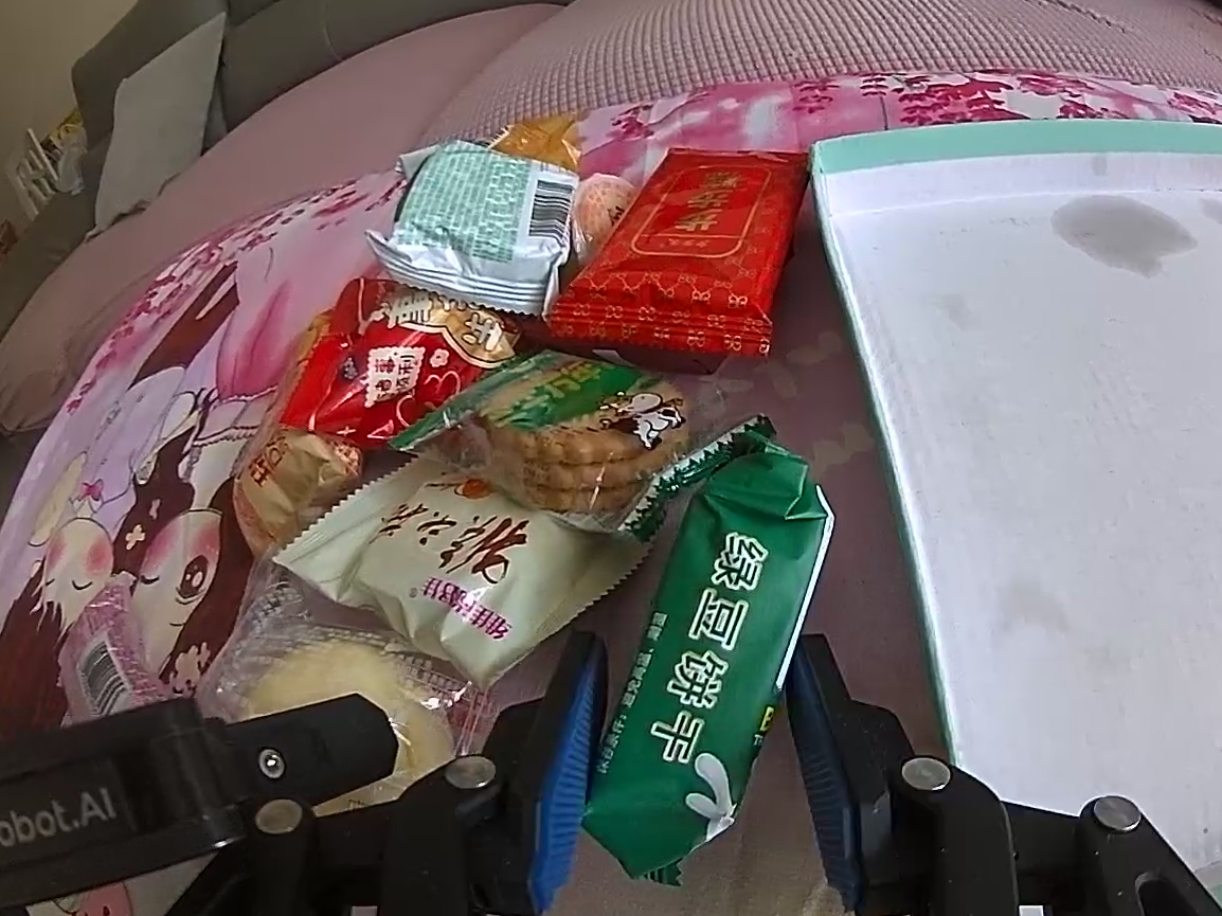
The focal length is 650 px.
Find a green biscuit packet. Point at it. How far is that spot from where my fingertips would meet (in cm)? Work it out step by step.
Where the fingertips would meet: at (695, 659), depth ≈ 12.9 cm
Green biscuit packet: at (720, 633), depth ≈ 10.2 cm
Ahead = object depth - fingertip depth = 10.2 - 12.9 = -2.7 cm
Right of the fingertips ≈ 0.4 cm
Down from the fingertips ≈ -1.2 cm
Distance = √(ahead² + right² + down²) = √((-2.7)² + 0.4² + (-1.2)²) = 3.0 cm
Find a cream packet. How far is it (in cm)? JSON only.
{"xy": [465, 568], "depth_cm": 13.4}
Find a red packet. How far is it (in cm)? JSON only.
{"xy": [382, 366], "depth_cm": 16.5}
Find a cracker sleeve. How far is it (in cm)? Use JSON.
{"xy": [571, 442], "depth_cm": 14.1}
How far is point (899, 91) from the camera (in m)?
0.264
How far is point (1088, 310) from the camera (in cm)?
16.6
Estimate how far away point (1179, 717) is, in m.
0.102
